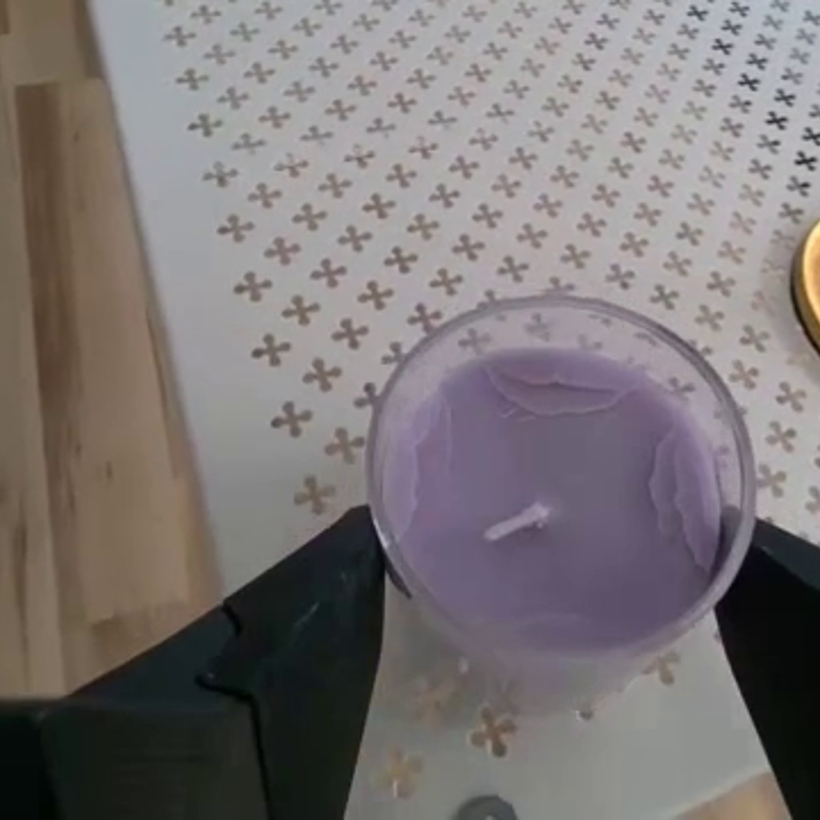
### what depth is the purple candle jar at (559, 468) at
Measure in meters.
0.103m

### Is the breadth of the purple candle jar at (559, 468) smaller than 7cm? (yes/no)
yes

